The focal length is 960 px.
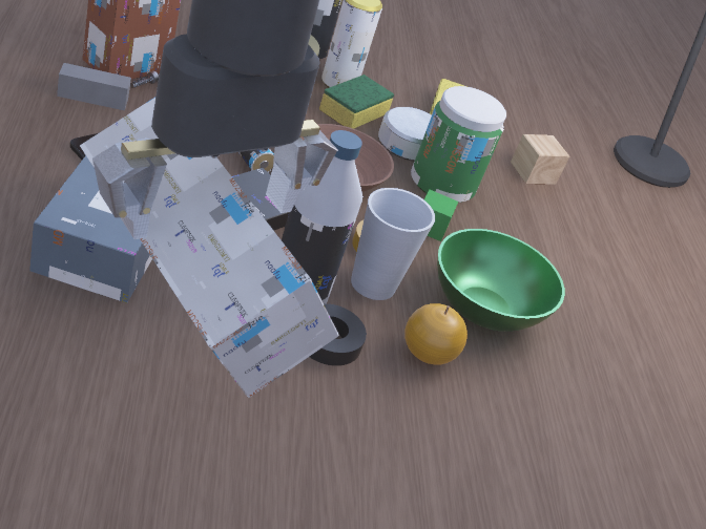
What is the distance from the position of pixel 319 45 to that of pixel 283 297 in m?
0.902

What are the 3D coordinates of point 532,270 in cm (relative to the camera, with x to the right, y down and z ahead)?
(20.2, 0.7, 109.3)

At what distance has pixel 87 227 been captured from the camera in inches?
35.55

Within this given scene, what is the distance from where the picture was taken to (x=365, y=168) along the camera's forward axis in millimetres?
1209

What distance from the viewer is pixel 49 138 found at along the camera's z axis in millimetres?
1096

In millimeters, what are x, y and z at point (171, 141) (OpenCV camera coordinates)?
(-103, -70, 544)

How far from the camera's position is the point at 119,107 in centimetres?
117.6

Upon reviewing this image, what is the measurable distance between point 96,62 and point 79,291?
0.413 m

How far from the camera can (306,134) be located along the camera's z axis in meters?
0.614

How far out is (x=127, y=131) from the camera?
25.61 inches

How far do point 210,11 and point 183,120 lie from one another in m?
0.064

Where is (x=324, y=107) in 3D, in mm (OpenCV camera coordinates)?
(-39, -212, 1296)

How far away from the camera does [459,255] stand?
1091mm

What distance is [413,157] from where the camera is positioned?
1261mm

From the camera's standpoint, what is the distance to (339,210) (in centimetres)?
90.5

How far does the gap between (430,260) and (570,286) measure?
17.6 centimetres

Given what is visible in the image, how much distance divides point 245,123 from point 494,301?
58.6 centimetres
